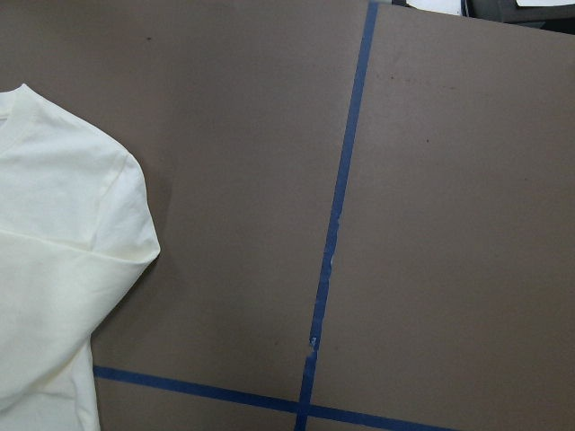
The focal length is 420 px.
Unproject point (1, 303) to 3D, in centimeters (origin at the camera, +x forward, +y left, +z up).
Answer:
(38.4, 26.7, -8.3)

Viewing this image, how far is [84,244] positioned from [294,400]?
0.791 feet

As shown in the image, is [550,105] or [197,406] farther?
[550,105]

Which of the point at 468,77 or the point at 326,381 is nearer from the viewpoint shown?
the point at 326,381

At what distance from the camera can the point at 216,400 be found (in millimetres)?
371

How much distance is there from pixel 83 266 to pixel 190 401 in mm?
155

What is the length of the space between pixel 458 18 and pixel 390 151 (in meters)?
0.16

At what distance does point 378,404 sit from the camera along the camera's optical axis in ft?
1.21

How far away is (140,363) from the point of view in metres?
0.38

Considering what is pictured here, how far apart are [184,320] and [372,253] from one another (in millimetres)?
184

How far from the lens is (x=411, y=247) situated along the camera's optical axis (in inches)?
15.31

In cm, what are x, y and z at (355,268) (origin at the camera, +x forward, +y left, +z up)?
(38.6, -6.2, -5.0)

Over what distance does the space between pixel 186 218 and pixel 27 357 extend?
0.18 meters

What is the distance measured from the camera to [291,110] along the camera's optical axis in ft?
1.33

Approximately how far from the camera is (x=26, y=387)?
36.5cm

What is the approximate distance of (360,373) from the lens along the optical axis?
1.226 feet

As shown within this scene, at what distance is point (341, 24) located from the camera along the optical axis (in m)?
0.42

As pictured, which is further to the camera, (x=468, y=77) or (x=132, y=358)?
(x=468, y=77)

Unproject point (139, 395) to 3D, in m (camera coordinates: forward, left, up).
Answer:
(0.372, 0.133, -0.163)

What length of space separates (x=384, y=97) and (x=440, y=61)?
68 millimetres

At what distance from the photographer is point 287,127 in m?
0.40
